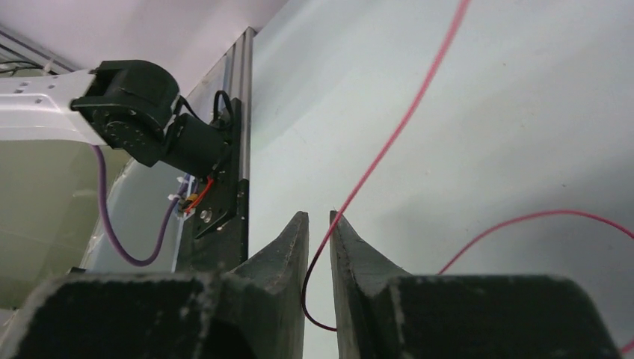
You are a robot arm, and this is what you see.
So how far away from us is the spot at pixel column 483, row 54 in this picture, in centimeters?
20 centimeters.
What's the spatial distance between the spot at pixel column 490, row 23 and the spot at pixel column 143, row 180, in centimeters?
They're about 63 centimeters apart.
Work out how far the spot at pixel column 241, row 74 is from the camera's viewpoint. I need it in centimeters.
Approximately 51 centimeters.
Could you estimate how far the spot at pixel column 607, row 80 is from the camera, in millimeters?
Approximately 149 millimeters.
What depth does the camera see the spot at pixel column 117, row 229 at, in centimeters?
61 centimeters, roughly.
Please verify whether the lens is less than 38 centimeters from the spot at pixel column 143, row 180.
no
